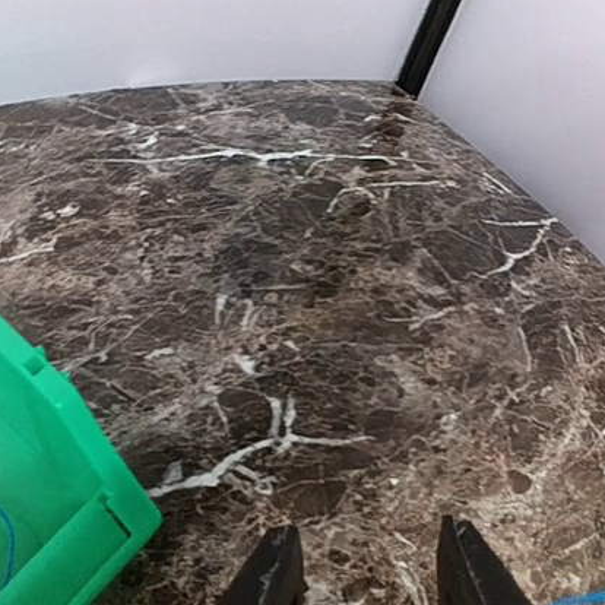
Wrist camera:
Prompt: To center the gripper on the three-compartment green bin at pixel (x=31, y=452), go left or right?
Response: Left

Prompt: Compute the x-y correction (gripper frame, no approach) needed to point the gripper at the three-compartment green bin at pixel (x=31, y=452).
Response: Left by 15.1 centimeters, down by 5.9 centimeters

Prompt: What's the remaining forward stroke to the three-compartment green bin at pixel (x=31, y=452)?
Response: 7.3 centimeters

